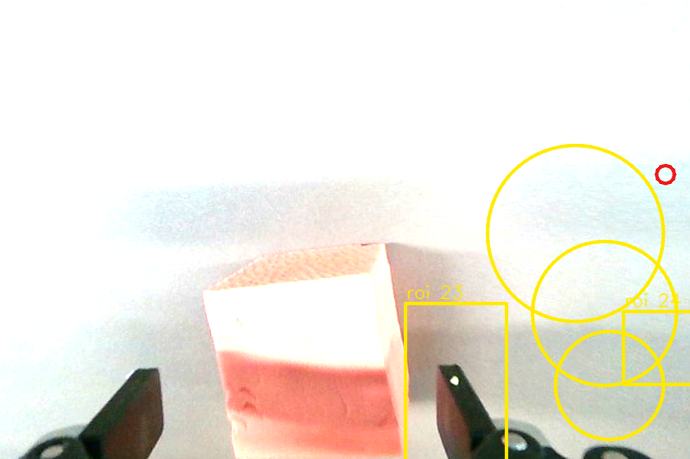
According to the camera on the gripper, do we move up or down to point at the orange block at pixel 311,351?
up
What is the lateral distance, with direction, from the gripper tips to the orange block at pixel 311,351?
right 0.4 centimetres
